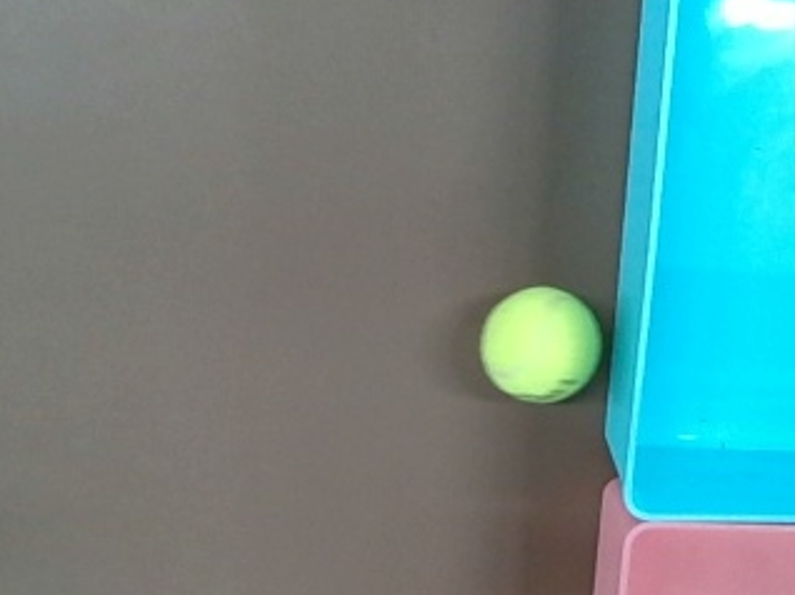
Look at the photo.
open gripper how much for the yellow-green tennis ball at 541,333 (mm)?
Around 70 millimetres across.
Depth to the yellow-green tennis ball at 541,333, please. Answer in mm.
Its depth is about 534 millimetres.
